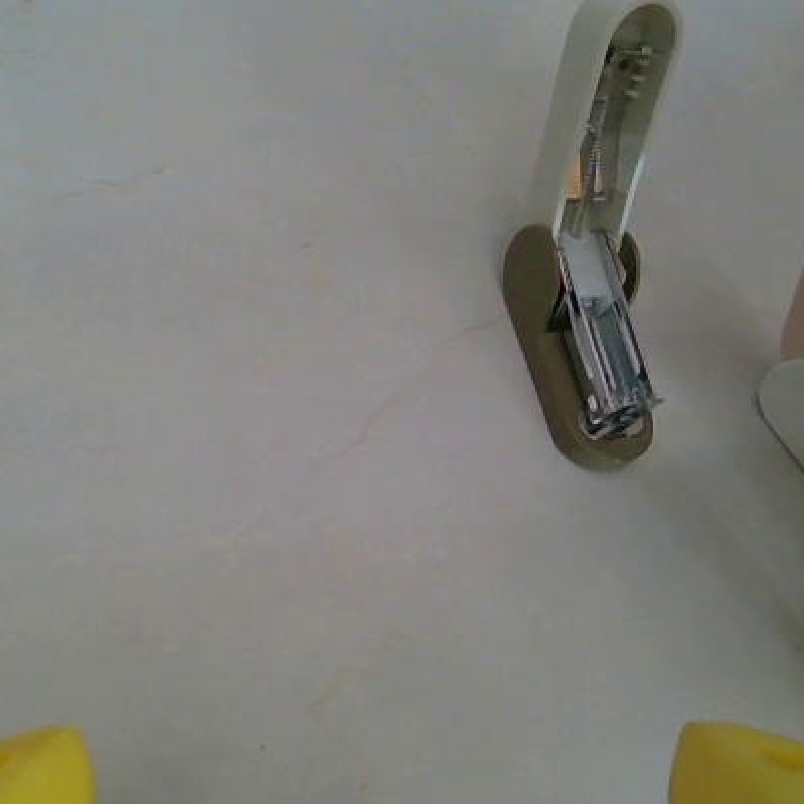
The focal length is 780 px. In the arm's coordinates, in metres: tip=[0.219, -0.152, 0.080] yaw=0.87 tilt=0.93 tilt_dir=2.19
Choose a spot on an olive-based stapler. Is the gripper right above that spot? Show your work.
Olive-based stapler: at (573, 266)
Going straight down, the gripper lands at: (278, 794)
Offset right in the image ~ 0.066 m
Offset up in the image ~ 0.125 m
Image right, in the arm's axes = (cos(yaw), sin(yaw)) = (cos(0.87), sin(0.87)) = (0.645, 0.764)
Image up, in the arm's axes = (-sin(yaw), cos(yaw)) = (-0.764, 0.645)
Move = offset right * image right + offset up * image up = 0.066 * (0.645, 0.764) + 0.125 * (-0.764, 0.645) = (-0.053, 0.131) m
New position = tip + move = (0.219, -0.152) + (-0.053, 0.131) = (0.166, -0.021) m
Length of the move = sqrt((-0.053)**2 + 0.131**2) = 0.141 m
Lined up (within 0.02 m)? 0.141 >= 0.02, so no
